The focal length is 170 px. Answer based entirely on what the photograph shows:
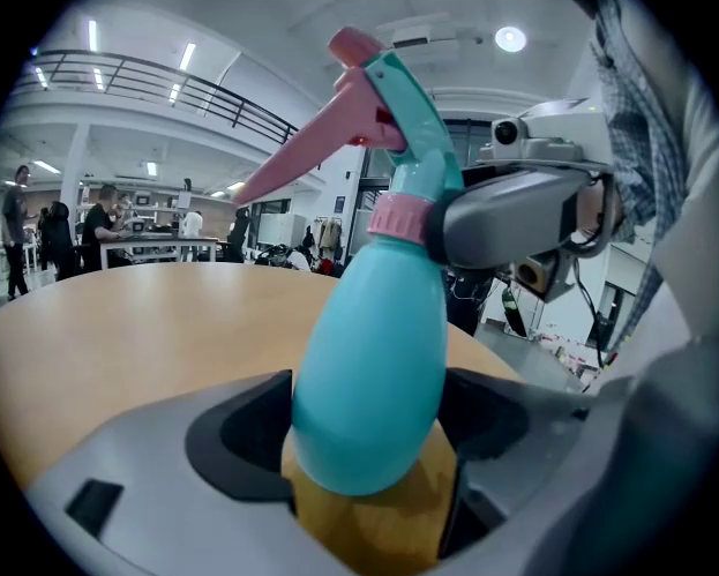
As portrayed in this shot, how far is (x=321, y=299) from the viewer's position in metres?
0.41

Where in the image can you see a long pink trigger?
(308,155)

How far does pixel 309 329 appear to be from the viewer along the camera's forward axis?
0.26 meters

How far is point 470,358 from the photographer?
234 millimetres

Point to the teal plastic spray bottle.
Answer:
[366,363]

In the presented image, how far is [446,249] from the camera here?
0.06 m

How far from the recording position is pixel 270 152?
2.57m

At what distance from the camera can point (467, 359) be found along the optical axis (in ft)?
0.75

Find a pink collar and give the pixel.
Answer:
(397, 217)

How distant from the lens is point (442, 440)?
4.27 inches
